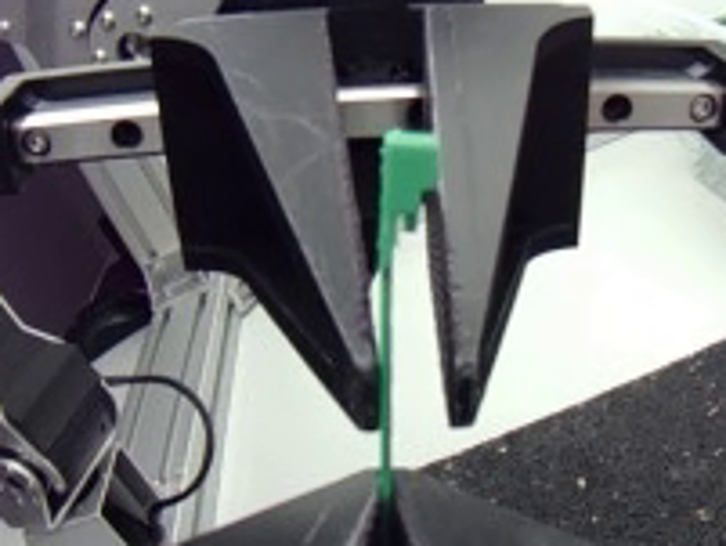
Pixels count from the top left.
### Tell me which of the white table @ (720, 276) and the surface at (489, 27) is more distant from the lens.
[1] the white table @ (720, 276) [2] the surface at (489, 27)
[1] the white table @ (720, 276)

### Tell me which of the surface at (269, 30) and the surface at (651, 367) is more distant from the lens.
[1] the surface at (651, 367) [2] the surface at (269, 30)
[1] the surface at (651, 367)

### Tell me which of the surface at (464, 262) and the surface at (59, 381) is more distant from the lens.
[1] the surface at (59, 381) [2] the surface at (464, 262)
[1] the surface at (59, 381)

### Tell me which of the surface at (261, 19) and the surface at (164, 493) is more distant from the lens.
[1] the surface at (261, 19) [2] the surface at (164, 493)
[2] the surface at (164, 493)

